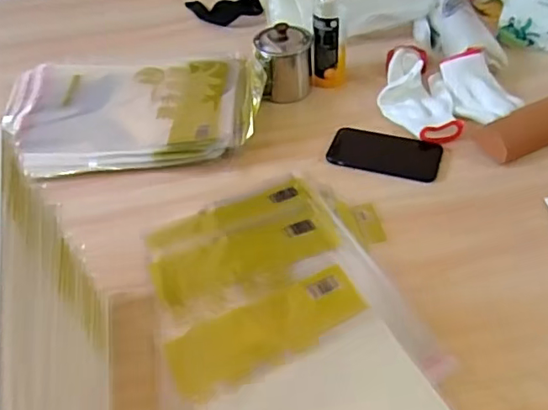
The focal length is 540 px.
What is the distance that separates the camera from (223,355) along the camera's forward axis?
561mm

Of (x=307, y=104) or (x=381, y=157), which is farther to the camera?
(x=307, y=104)

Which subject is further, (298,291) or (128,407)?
(298,291)

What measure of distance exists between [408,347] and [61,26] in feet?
3.04

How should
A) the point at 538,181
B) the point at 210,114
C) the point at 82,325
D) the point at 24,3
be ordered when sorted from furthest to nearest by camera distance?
the point at 24,3 > the point at 210,114 > the point at 538,181 > the point at 82,325

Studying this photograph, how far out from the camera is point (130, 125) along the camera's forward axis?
0.78 meters

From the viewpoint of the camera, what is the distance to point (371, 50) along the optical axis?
3.123 feet

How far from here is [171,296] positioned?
0.59 metres

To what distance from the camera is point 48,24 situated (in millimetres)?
1084

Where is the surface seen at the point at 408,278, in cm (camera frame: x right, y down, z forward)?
(15.1, 8.2, 60.8)

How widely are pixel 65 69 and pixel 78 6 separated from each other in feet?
0.81

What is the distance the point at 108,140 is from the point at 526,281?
1.841ft

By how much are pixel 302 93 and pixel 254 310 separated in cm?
40.4

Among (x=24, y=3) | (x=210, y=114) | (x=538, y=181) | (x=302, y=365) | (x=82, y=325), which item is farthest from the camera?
(x=24, y=3)

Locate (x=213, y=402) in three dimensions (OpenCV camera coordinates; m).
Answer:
(-0.058, 0.189, 0.521)

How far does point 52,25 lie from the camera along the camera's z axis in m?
1.09

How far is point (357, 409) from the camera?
20.40 inches

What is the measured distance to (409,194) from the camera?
695mm

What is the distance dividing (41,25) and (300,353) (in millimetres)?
877

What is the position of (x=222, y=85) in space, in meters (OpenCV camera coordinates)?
(-0.079, -0.184, 0.836)

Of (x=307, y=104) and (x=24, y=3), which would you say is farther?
(x=24, y=3)

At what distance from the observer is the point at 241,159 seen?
750 millimetres

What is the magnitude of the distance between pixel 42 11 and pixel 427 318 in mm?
938
